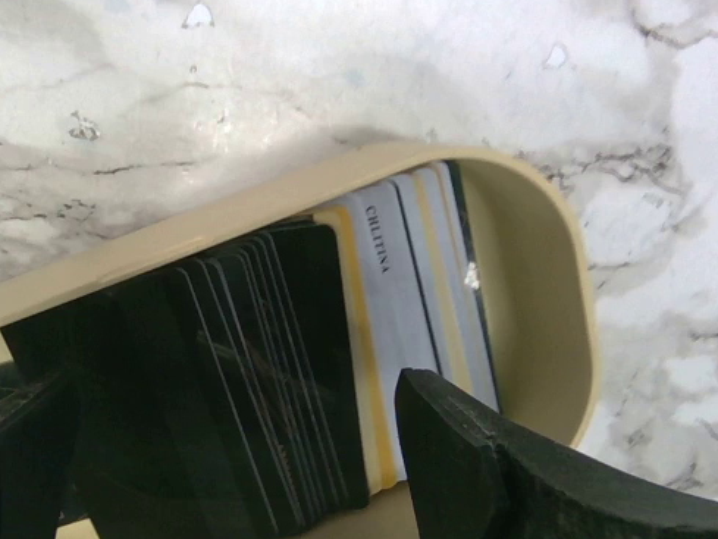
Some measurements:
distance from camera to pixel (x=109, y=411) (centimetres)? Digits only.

15.6

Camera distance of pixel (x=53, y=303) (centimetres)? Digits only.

12.5

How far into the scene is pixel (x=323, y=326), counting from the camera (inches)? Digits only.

6.4

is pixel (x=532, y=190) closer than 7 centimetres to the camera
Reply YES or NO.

NO

